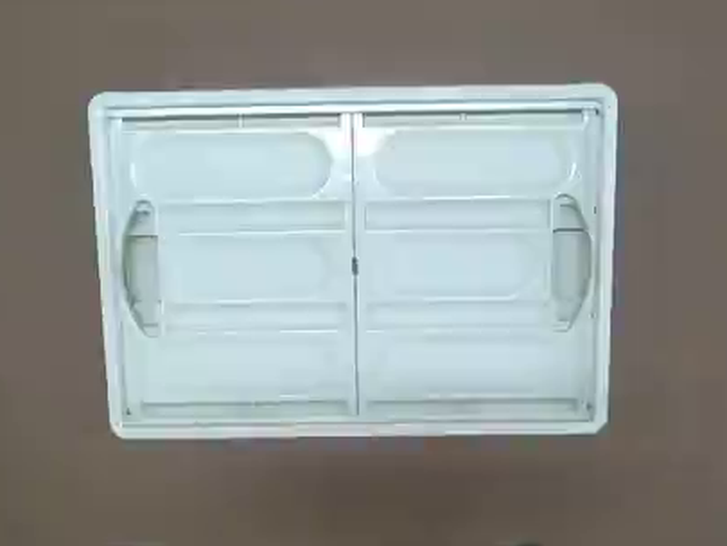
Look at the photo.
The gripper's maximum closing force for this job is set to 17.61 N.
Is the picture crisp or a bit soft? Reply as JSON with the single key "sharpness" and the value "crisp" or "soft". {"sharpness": "soft"}
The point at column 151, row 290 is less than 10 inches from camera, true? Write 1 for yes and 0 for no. 0
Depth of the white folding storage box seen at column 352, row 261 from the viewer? 22.7 inches, roughly.
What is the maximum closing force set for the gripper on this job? The gripper's maximum closing force is set to 17.61 N.
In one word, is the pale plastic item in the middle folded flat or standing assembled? Folded
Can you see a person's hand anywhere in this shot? No, there is no hand in view.
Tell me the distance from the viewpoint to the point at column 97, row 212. It's about 22.3 inches away.
